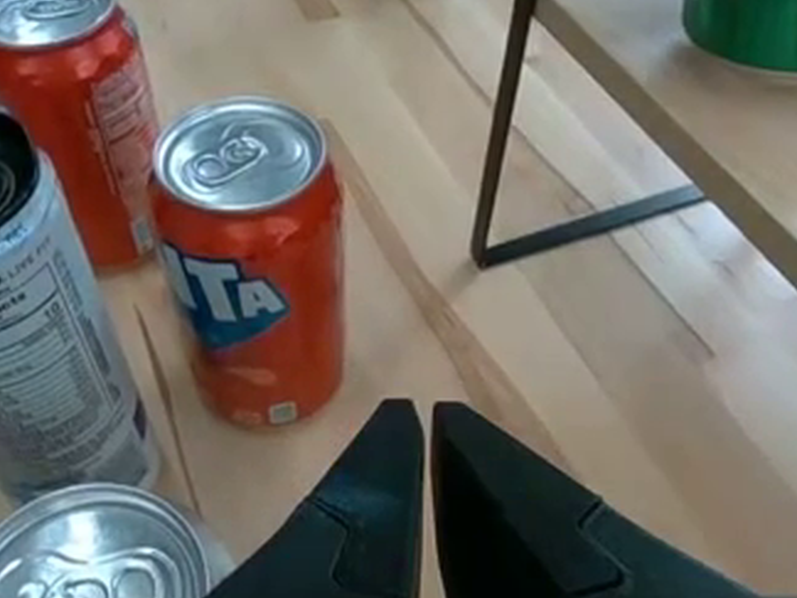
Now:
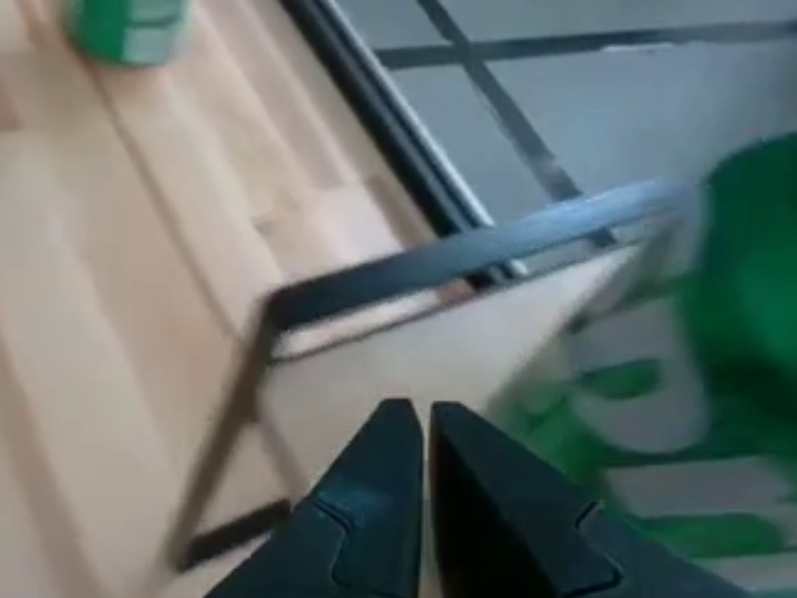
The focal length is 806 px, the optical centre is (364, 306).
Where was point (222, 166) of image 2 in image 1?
[494, 26]
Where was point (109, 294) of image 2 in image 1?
[413, 106]
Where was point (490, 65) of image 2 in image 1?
hidden
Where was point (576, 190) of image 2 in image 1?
out of view
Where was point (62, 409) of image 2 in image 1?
[386, 173]
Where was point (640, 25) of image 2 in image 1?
out of view
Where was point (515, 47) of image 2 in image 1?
hidden
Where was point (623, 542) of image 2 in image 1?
on the gripper
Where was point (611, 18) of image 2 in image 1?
out of view
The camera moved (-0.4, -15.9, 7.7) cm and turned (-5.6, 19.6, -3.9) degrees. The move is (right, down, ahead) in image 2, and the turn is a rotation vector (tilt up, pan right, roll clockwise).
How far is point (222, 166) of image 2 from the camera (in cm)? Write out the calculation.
Match in image 1: (494, 26)
Lens distortion: small
Corrected for the turn = (494, 26) rotated by (5.6, -19.6, 3.9) degrees = (238, -66)
Parallax in y = -66 − 166 = -232 px
Pixels from centre = -66 − 306 = -372 px
Depth = (focal length × move down − pixels from centre × move ahead) / parallax = (806 × (-15.9) − (-372) × 7.7) / (-232) = (-12815.4 − (-2864.4)) / (-232) = -9951 / (-232) = 42.9 cm
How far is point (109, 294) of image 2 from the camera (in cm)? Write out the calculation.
Match in image 1: (413, 106)
Lens distortion: small
Corrected for the turn = (413, 106) rotated by (5.6, -19.6, 3.9) degrees = (146, 5)
Parallax in y = 5 − 294 = -289 px
Pixels from centre = 5 − 306 = -301 px
Depth = (focal length × move down − pixels from centre × move ahead) / parallax = (806 × (-15.9) − (-301) × 7.7) / (-289) = (-12815.4 − (-2317.7)) / (-289) = -10497.7 / (-289) = 36.3 cm
